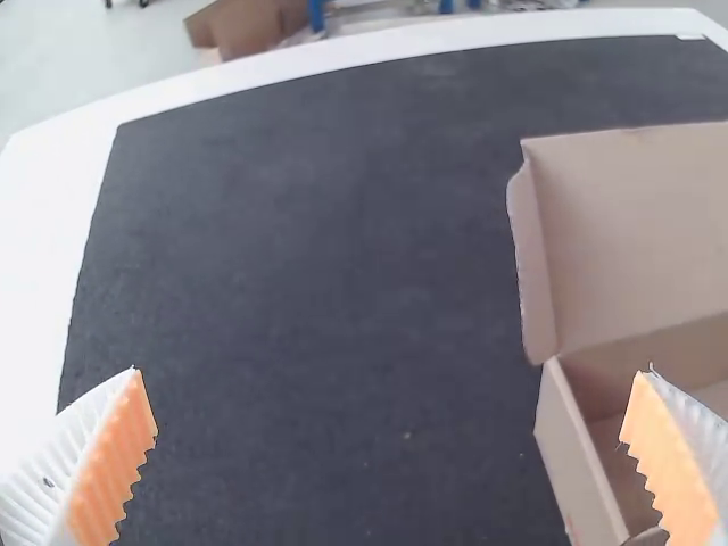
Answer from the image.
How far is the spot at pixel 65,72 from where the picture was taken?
~318.5 centimeters

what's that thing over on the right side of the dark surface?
an open cardboard box

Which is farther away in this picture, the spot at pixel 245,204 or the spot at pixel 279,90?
The spot at pixel 279,90

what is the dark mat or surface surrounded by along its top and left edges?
a white border

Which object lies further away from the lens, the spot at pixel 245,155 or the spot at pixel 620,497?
The spot at pixel 245,155

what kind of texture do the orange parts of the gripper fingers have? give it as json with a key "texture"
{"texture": "ridged"}

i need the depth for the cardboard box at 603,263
~35.0 centimeters

